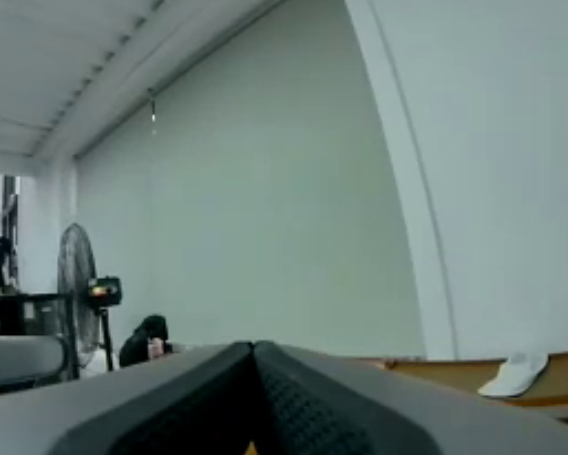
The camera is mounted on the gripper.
Compute the depth of the spot at pixel (91, 135) in camera coordinates.
Answer:
2.95 m
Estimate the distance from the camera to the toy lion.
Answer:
I can't tell, because I don't see any toy lion.
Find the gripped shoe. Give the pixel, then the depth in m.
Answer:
I don't see the gripped shoe anywhere in the frame.
Find a white shoe. Give the pixel, then the depth in m.
Answer:
(516, 376), 0.72 m
depth check: the spot at pixel (507, 43) vs the spot at pixel (151, 180), which is farther
Answer:
the spot at pixel (151, 180)
